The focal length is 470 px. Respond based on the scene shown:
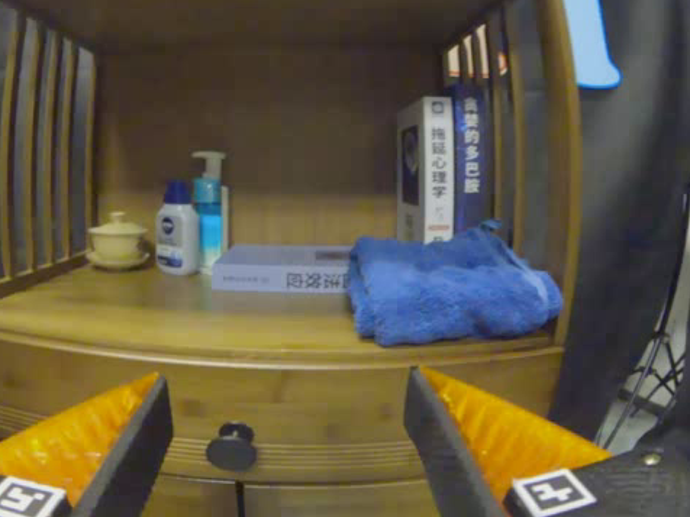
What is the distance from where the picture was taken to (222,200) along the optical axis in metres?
0.63

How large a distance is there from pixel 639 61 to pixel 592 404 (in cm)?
88.8

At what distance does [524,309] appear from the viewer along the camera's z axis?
1.169 ft

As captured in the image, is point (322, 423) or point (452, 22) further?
point (452, 22)

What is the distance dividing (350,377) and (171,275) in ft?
1.13

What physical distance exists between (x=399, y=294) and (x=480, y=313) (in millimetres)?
66

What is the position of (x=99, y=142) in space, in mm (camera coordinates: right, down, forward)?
(-381, -200, 645)

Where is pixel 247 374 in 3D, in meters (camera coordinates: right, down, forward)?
(-0.072, 0.103, 0.347)

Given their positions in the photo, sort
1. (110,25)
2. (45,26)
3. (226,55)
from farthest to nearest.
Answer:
(226,55)
(110,25)
(45,26)

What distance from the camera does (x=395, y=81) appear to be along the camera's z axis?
0.67 meters

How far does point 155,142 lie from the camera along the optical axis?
0.66 metres

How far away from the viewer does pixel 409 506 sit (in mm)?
365

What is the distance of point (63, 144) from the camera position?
1.774 feet

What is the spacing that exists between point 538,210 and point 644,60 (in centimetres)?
68.8

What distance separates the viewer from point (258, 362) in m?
0.36

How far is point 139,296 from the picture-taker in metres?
0.49

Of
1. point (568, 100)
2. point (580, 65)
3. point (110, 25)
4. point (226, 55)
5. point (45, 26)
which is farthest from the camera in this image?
point (580, 65)

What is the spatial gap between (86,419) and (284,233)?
23.77 inches

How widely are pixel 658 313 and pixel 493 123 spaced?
819mm

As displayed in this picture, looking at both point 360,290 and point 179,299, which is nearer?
point 360,290

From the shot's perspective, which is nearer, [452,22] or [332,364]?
[332,364]

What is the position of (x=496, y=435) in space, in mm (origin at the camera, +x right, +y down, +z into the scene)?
(39, 53, 110)

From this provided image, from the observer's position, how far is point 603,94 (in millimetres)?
787
